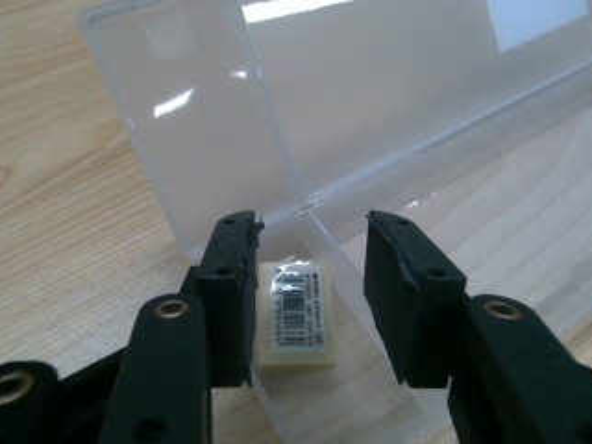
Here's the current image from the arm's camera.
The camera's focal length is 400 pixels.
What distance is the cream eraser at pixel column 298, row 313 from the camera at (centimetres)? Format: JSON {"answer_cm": 12.2}
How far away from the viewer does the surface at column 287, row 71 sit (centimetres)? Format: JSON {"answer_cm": 12.5}
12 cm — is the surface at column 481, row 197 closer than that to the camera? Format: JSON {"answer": false}
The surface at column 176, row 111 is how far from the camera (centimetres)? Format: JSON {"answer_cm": 11.1}
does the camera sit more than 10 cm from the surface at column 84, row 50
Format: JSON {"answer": true}
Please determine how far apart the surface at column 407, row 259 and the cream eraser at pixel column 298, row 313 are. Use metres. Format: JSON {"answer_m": 0.051}
